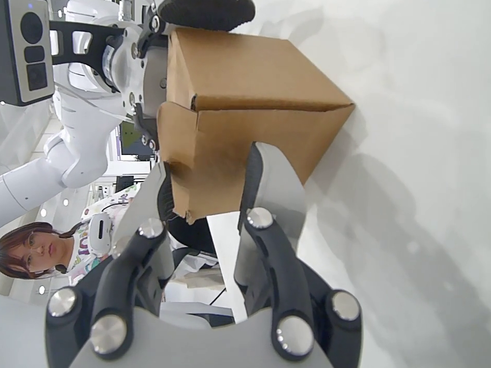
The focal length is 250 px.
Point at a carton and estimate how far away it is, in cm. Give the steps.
Location: (253, 71)
Opposite edges: (157, 121), (331, 142)
Span in the image = sqrt((331 - 157)**2 + (142 - 121)**2) = 175 px
Physical span ~ 9.5 cm
Distance from the camera = focal length * physical span / span in the image = 250 * 9.5 / 175 = 13.6 cm
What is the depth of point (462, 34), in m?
0.07
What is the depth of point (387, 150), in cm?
10.4
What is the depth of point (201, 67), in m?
0.12
